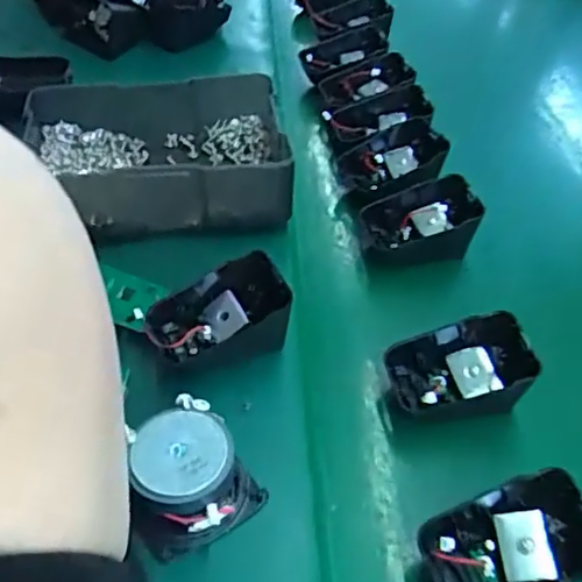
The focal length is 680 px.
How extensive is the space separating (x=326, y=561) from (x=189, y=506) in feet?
0.229

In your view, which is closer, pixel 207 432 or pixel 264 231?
pixel 207 432

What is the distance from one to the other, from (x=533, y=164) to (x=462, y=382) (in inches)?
70.17

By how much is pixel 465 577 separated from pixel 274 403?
11.9 cm

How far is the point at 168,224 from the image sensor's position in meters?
0.416

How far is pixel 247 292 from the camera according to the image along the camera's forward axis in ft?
1.133

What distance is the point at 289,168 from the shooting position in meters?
0.392

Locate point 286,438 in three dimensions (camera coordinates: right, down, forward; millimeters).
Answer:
(-2, 71, 325)

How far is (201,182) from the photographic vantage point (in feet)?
1.301

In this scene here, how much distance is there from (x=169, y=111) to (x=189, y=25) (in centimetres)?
15.9

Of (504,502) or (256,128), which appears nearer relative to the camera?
(504,502)

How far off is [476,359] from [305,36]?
406 mm

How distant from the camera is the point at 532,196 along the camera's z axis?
1.859 meters

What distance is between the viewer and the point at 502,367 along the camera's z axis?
330mm

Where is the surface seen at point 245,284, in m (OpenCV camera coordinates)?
(-0.023, -0.003, 0.348)

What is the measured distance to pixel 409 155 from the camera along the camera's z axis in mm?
473

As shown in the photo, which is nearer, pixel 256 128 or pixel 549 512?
pixel 549 512

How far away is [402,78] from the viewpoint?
50.9 centimetres

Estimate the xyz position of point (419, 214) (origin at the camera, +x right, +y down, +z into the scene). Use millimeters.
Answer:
(78, -46, 413)

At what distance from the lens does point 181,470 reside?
0.272m

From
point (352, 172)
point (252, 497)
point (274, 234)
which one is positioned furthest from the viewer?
point (352, 172)

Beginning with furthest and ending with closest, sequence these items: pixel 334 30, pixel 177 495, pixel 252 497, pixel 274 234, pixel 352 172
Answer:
pixel 334 30
pixel 352 172
pixel 274 234
pixel 252 497
pixel 177 495

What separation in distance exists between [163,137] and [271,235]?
12.7cm
